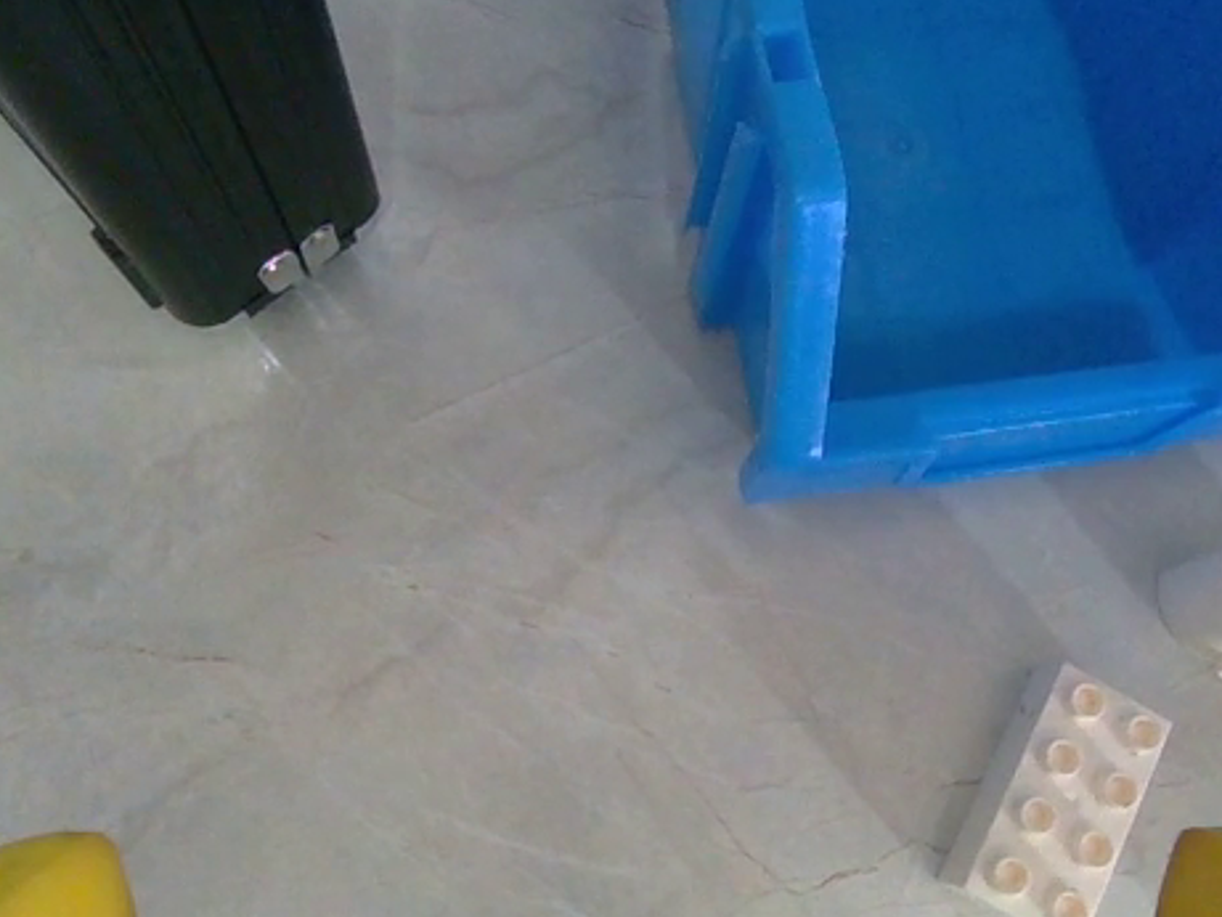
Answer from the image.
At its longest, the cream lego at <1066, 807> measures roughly 62 mm.
